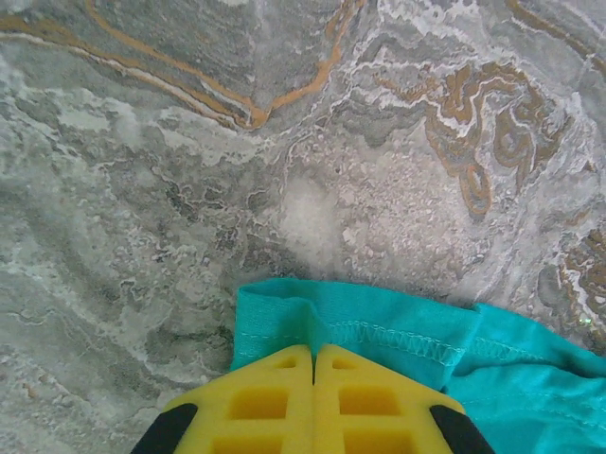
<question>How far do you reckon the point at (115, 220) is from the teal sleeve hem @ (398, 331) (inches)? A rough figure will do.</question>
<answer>The distance is about 3 in.</answer>
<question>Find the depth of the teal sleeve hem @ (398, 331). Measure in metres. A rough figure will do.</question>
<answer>0.11 m, roughly.</answer>
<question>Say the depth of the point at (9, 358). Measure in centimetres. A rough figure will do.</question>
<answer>9 cm or so.</answer>
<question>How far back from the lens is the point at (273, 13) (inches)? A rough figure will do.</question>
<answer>Its depth is about 4 in.</answer>
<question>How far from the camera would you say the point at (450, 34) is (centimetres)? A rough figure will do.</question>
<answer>Its depth is about 11 cm.</answer>
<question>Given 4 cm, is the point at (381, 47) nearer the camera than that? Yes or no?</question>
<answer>no</answer>
